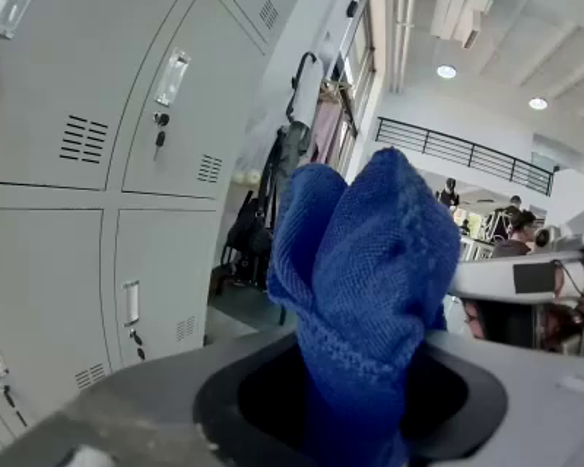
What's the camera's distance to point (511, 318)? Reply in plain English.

Relative to the camera, point (511, 318) sits at a depth of 100 millimetres.

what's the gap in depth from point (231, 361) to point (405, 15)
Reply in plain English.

From the camera, point (405, 15) is more distant than point (231, 361) by 2547 millimetres.

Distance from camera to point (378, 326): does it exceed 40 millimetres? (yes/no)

Yes

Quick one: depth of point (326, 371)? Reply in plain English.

In camera coordinates, point (326, 371) has a depth of 74 millimetres.

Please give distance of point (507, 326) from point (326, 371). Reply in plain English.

Point (507, 326) and point (326, 371) are 136 millimetres apart.

